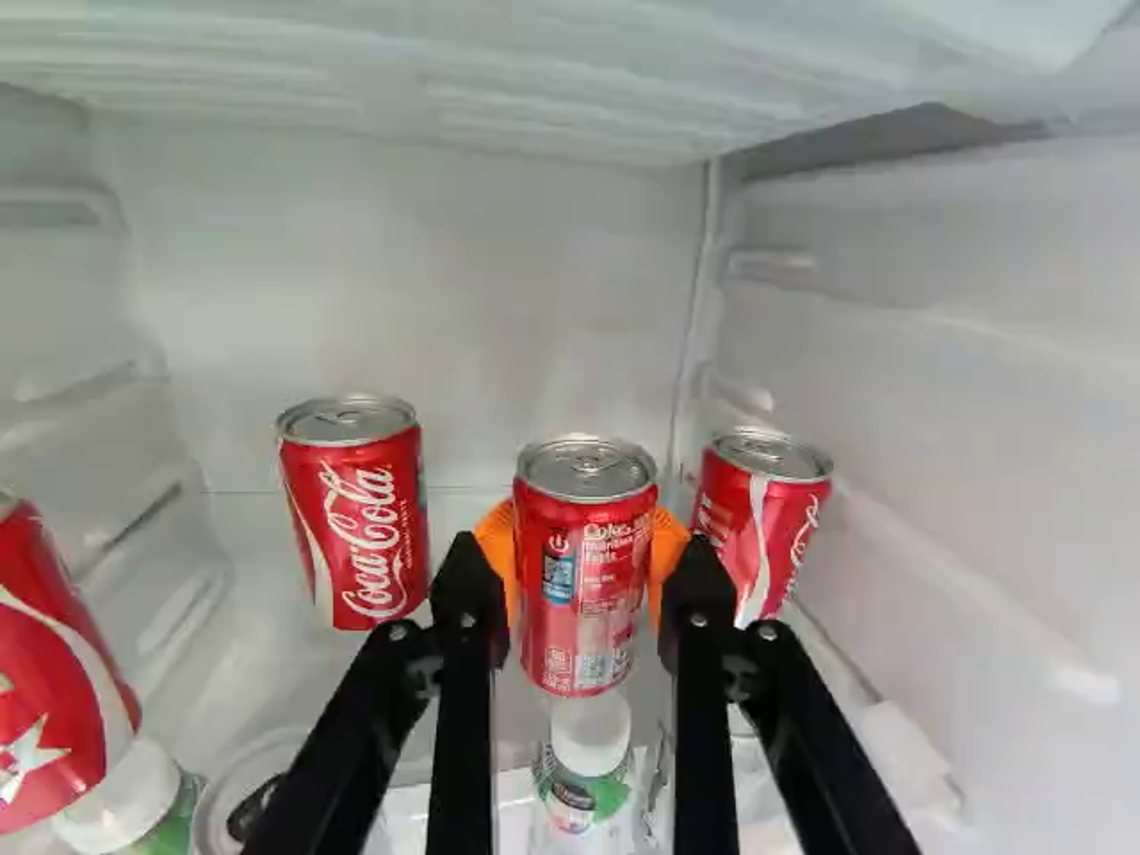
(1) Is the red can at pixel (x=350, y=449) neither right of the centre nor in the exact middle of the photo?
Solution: Yes
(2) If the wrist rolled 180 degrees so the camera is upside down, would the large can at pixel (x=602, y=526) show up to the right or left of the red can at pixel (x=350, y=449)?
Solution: Left
